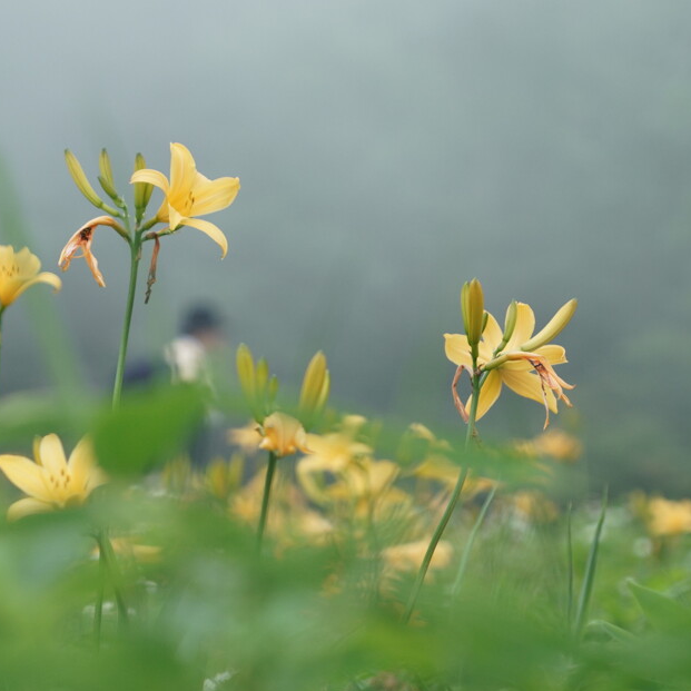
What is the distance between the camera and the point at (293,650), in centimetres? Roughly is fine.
61 centimetres.
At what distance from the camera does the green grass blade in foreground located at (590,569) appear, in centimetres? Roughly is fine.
104 centimetres.
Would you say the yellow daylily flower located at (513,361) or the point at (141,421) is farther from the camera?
The yellow daylily flower located at (513,361).
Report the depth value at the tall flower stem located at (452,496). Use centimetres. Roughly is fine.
89 centimetres.
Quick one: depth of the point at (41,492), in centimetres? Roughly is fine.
92 centimetres.
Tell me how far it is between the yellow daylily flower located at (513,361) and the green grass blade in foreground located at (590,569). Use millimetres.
181 millimetres.
